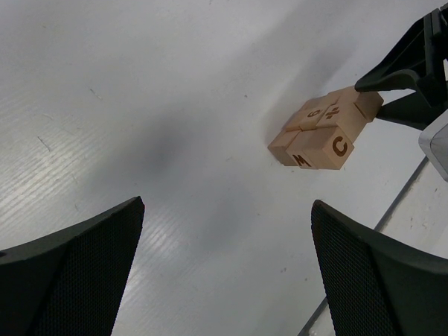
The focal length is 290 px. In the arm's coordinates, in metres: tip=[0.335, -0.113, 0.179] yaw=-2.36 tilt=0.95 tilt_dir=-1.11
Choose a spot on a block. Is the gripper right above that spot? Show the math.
Block: at (285, 138)
Where the gripper would land: (166, 186)
Gap right in the image ~ 0.131 m
Gap up in the image ~ 0.055 m
Image right, in the arm's axes = (cos(yaw), sin(yaw)) = (cos(-2.36), sin(-2.36)) = (-0.710, -0.704)
Image up, in the arm's axes = (-sin(yaw), cos(yaw)) = (0.704, -0.710)
Move = gap right * image right + gap up * image up = 0.131 * (-0.710, -0.704) + 0.055 * (0.704, -0.710) = (-0.054, -0.131) m
Target = tip + move = (0.335, -0.113) + (-0.054, -0.131) = (0.281, -0.244) m
Distance to move = sqrt((-0.054)**2 + (-0.131)**2) = 0.142 m
Lined up (within 0.02 m)? 0.142 >= 0.02, so no
